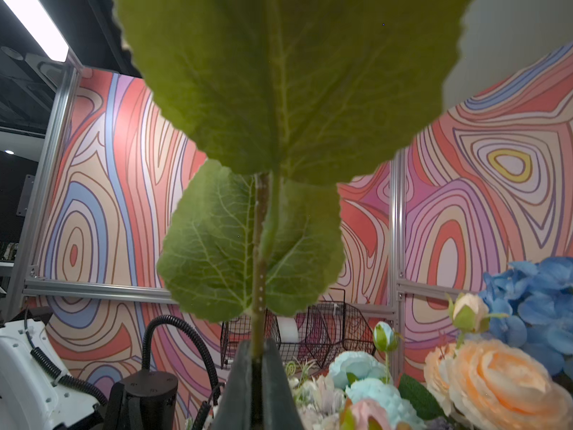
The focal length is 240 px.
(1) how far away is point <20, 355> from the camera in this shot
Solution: Around 264 mm.
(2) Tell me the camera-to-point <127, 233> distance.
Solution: Around 592 mm.
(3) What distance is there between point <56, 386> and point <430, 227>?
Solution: Around 871 mm.
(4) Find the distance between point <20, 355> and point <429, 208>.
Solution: Around 923 mm.
